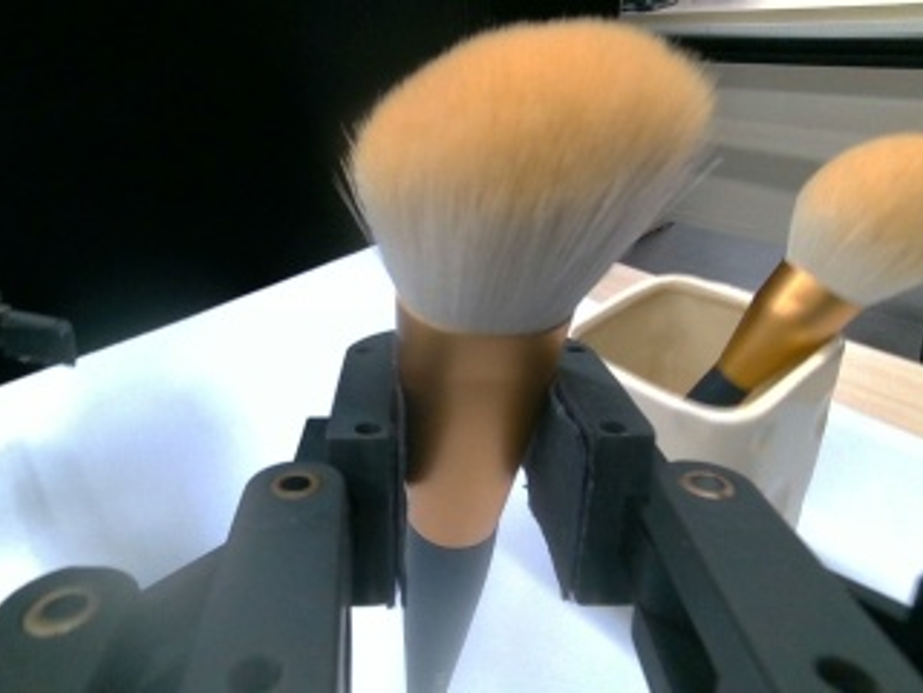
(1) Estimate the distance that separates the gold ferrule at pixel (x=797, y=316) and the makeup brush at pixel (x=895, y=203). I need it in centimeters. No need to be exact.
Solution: It comes to 4 centimeters.
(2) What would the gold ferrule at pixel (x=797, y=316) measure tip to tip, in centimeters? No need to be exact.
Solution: I'd put the gold ferrule at pixel (x=797, y=316) at 4 centimeters.
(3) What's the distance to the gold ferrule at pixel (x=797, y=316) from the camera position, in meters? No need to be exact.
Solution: Depth: 0.21 meters.
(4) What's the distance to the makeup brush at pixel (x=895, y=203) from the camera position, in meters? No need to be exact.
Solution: Around 0.19 meters.
